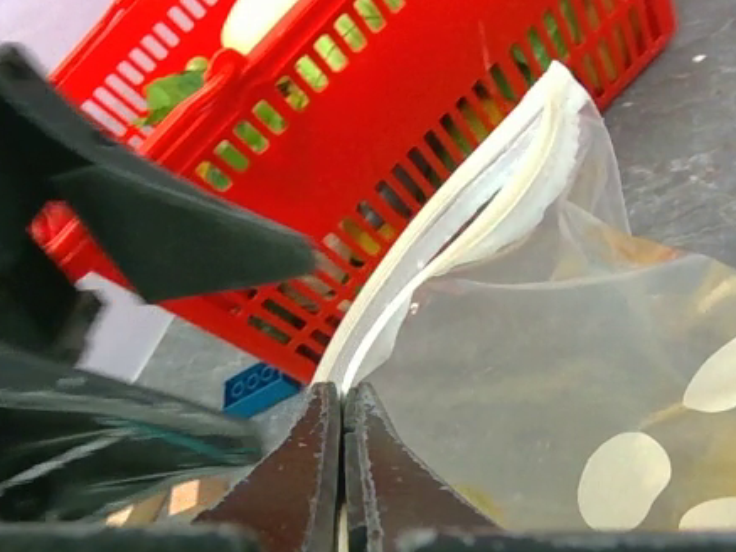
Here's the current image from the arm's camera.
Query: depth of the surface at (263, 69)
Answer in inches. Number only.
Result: 15.4
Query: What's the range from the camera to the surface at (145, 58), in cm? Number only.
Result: 65.5
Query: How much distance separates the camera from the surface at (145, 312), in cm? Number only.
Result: 77.6
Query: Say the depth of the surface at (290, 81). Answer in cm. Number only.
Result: 42.4
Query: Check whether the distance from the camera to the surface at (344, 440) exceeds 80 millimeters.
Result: yes
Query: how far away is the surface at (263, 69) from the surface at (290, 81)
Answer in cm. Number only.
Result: 3.5
